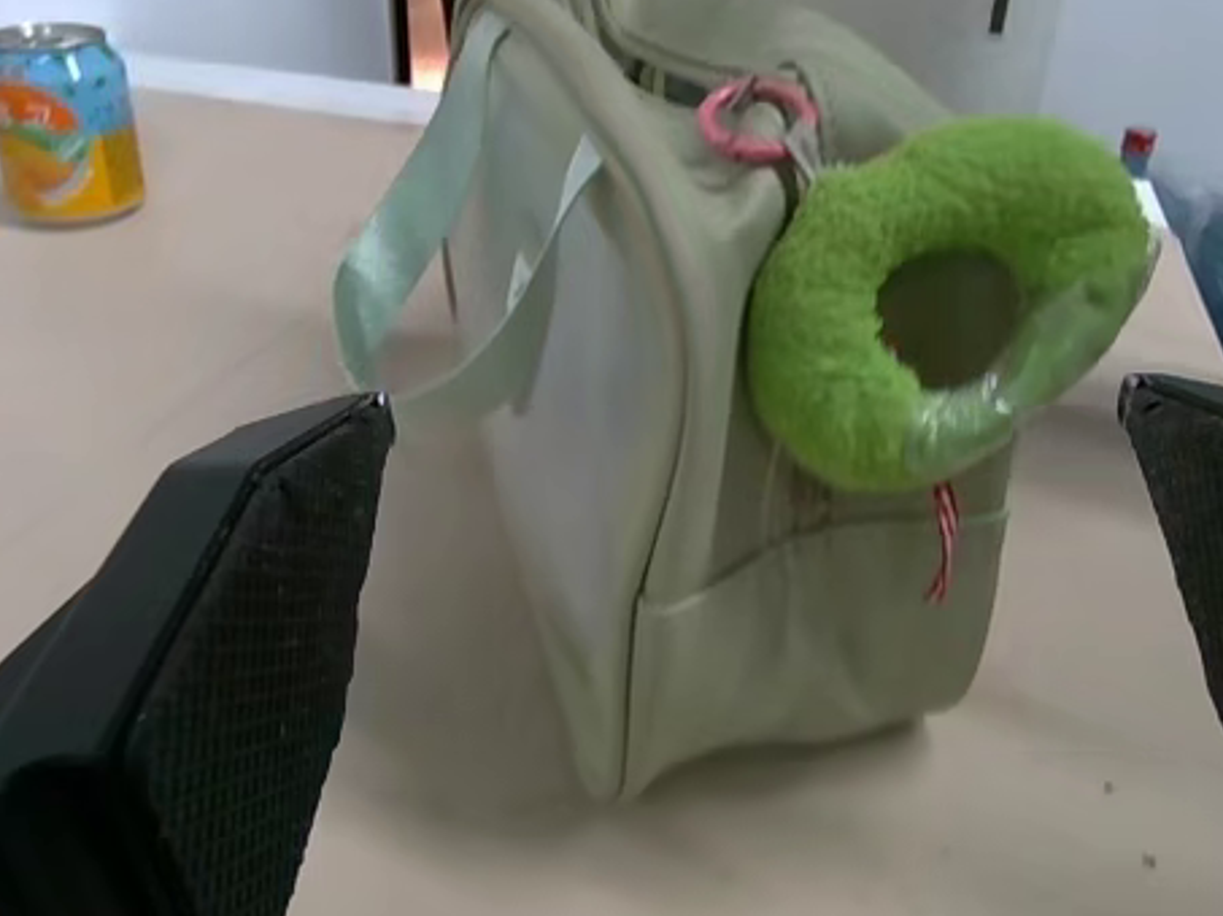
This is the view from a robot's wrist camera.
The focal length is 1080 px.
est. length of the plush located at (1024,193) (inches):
3
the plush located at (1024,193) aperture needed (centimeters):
6
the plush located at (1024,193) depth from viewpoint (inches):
8
